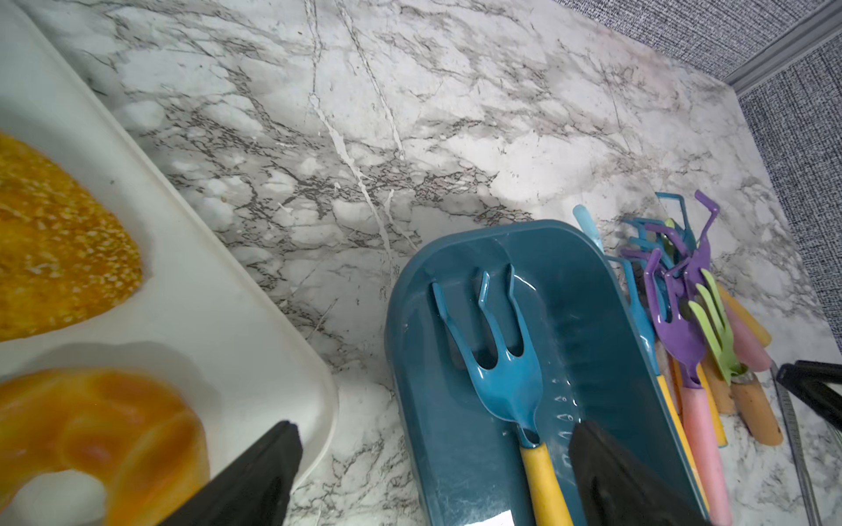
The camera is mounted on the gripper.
[request] If the seeded bread roll near 89,280 were shoved to the right across the picture, would it head toward the middle or the edge?
[reply] the middle
[request] In a selfie-style mirrored version of this photo, is the white tray near 200,329 on the right side?
[reply] yes
[request] Would cropping away the right half of this picture keep the part of the white tray near 200,329 in view?
[reply] yes
[request] If you stood in front of the camera, facing it, which way, left or right, would you turn your head to look straight at the seeded bread roll near 89,280?
[reply] right
